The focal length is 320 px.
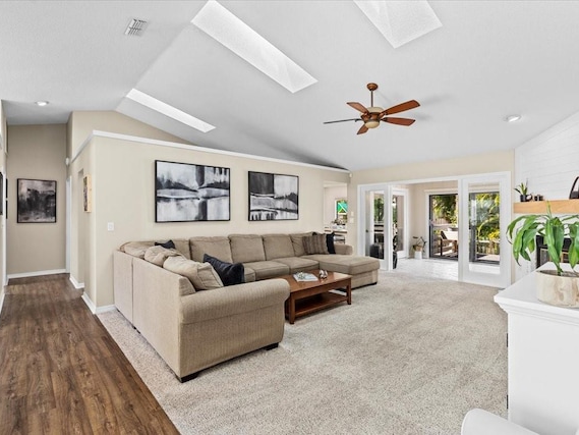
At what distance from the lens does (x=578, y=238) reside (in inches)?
42.1

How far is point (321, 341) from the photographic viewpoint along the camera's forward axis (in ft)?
10.4

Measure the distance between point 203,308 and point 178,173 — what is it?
10.0 ft

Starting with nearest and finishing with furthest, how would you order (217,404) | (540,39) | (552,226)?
(552,226), (217,404), (540,39)

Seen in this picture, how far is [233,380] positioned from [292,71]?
3674 mm

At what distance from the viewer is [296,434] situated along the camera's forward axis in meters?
1.89

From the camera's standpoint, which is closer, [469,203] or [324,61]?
[324,61]

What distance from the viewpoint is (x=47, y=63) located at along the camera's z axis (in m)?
3.87

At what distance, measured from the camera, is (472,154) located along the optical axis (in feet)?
18.7

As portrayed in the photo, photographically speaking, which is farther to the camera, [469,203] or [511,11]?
[469,203]

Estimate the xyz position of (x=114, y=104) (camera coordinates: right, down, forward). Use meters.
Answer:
(-3.14, -2.03, 5.97)

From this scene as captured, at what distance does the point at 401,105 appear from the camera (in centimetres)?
351

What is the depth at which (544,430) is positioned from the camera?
113 cm

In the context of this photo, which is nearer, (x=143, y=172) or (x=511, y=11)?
(x=511, y=11)

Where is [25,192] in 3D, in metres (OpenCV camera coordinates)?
(-5.26, -0.51, 6.73)

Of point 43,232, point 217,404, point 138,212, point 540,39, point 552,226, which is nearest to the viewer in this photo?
point 552,226

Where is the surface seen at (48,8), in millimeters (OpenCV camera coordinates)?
(-2044, -1773, 2848)

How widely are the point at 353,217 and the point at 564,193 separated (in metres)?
4.27

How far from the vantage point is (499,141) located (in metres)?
5.00

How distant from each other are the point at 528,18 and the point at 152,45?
3.74m

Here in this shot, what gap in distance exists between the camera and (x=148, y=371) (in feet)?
8.82

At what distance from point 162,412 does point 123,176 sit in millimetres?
3297

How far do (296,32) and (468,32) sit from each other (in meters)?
1.62
